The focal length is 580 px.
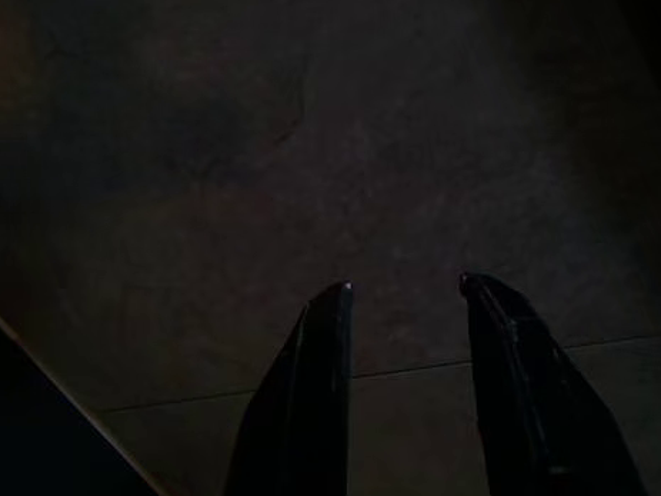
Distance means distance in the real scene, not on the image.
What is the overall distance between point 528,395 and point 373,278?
0.185m

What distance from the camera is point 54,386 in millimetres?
390

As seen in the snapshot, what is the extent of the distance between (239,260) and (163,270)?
50 millimetres

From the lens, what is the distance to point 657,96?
0.597 feet

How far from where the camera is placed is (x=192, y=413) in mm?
359

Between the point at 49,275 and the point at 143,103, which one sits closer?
the point at 143,103

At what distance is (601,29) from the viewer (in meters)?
0.180

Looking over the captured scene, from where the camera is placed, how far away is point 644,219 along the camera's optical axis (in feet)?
0.660

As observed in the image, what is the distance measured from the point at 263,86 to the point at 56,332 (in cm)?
22.9

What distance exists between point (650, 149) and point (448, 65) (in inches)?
2.99

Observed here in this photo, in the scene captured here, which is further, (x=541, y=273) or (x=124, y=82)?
(x=124, y=82)

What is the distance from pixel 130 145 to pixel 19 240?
0.118 meters

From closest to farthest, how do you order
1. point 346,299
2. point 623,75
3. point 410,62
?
point 346,299
point 623,75
point 410,62

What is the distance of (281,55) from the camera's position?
23.2 centimetres

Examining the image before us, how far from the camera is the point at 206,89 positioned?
0.254 meters

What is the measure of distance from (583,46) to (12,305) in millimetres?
362

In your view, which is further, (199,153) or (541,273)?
(199,153)

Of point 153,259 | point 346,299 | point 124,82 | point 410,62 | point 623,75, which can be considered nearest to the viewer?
point 346,299

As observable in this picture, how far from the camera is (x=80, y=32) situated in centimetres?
26.8

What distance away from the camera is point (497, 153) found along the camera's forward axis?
0.698 feet

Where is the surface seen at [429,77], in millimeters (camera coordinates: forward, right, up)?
(211, 37, 64)

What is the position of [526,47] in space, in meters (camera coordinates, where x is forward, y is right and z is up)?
(0.193, 0.068, 0.069)

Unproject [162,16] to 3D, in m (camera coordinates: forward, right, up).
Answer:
(0.247, -0.072, 0.100)
